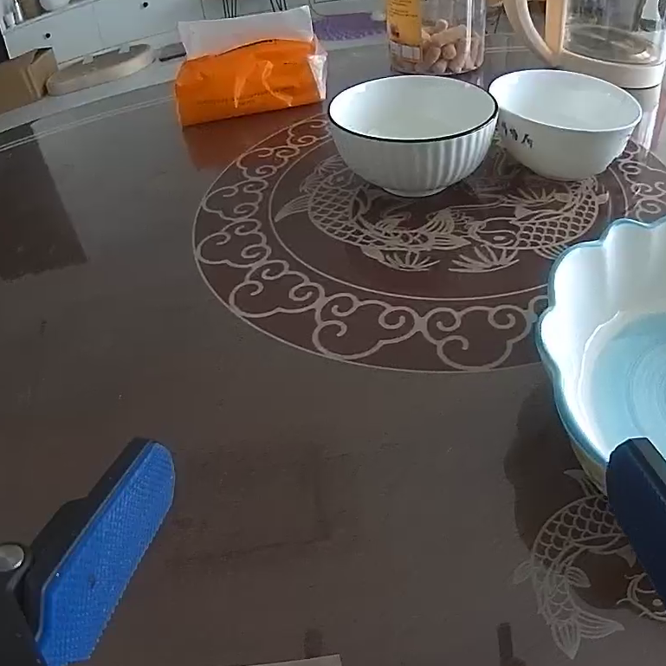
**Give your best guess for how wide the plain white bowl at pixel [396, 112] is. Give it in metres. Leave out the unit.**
0.100

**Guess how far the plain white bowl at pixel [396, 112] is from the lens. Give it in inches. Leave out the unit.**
15.0

